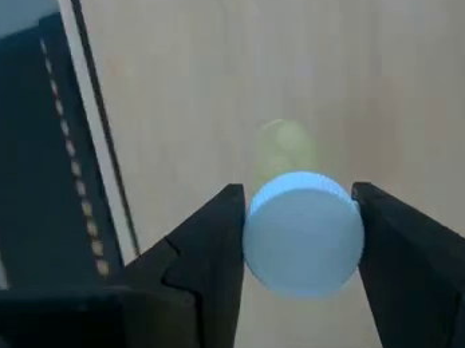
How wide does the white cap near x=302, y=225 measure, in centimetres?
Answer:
2.4 cm
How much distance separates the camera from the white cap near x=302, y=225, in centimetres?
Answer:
8.8 cm
